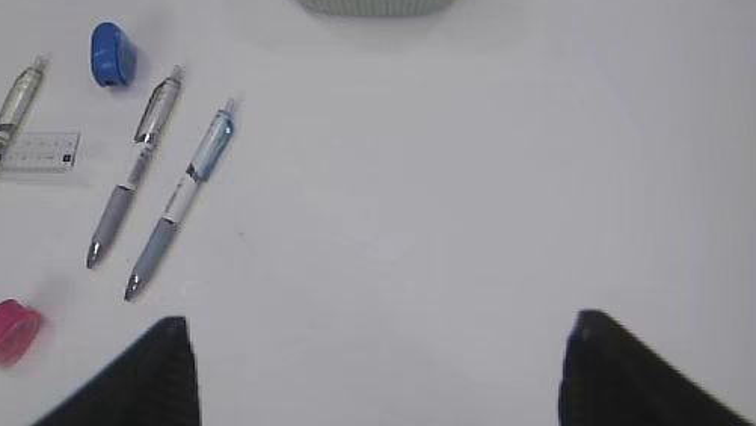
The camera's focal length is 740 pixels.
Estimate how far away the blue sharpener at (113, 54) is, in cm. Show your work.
True size ≈ 4.1 cm
Edges: (113, 24), (113, 85)
Apparent size = 85 - 24 = 61 px
Distance from the camera = focal length × true size / apparent size = 740 × 4.1 / 61 = 49.7 cm
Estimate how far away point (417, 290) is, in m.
0.475
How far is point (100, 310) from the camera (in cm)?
47.5
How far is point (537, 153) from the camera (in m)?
0.504
